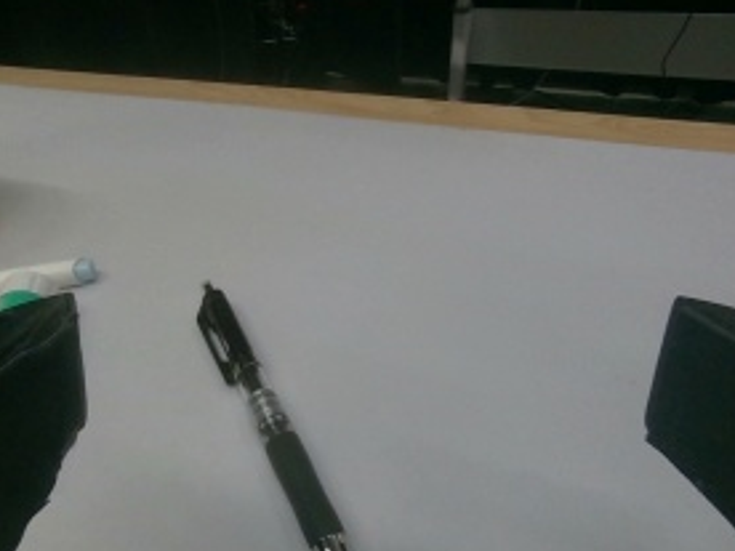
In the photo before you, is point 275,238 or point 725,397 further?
point 275,238

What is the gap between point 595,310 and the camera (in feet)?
0.82

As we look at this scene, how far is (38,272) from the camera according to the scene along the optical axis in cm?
23.7

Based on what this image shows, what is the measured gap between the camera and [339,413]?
0.671 ft

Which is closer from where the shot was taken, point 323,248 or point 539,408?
point 539,408

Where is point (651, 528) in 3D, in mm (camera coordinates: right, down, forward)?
(80, 73, 173)

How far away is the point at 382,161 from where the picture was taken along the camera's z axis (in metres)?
0.36

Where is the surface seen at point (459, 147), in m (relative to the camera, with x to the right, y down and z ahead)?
(0.057, -0.081, 0.376)

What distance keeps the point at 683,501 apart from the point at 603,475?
22 millimetres

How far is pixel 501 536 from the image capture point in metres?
0.17

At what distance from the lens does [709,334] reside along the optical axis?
0.271ft

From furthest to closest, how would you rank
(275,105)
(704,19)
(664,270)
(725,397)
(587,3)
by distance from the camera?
(587,3) → (704,19) → (275,105) → (664,270) → (725,397)

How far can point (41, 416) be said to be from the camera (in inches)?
2.77

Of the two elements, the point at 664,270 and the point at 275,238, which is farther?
the point at 275,238

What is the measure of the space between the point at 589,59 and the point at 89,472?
1.67 m

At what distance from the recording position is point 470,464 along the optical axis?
7.44 inches

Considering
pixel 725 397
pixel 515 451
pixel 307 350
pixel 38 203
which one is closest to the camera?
pixel 725 397

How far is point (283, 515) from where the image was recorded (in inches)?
6.83

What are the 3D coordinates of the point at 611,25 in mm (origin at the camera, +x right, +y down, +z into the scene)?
(599, -622, 1514)

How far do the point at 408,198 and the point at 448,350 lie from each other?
0.393 feet

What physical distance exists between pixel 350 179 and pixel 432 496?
0.686 ft

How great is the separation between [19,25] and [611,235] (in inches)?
59.96

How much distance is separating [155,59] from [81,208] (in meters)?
1.36
